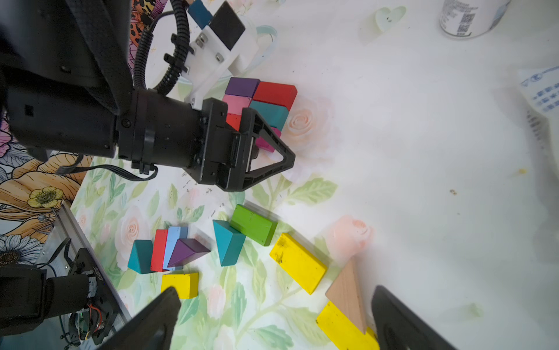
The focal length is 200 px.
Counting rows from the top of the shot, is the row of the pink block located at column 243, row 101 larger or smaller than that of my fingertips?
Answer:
smaller
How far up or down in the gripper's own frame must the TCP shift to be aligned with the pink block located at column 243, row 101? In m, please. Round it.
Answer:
0.06 m up
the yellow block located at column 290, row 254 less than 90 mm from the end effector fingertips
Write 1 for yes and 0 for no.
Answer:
0
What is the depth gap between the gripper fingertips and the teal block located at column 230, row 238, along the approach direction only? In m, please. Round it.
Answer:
0.12 m
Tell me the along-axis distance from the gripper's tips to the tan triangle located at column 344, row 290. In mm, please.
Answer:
54 mm
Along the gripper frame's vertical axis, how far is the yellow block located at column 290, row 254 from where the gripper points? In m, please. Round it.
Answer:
0.08 m down
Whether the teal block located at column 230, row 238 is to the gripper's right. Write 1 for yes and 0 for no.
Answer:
0
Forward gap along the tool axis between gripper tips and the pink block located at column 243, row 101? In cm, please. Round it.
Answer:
26 cm
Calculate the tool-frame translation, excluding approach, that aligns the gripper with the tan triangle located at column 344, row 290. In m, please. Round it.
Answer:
0.06 m to the right / 0.07 m down
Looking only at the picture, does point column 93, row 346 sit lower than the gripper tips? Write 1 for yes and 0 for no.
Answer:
1
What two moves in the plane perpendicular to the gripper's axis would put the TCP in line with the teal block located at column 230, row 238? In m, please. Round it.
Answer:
0.06 m to the left / 0.08 m down
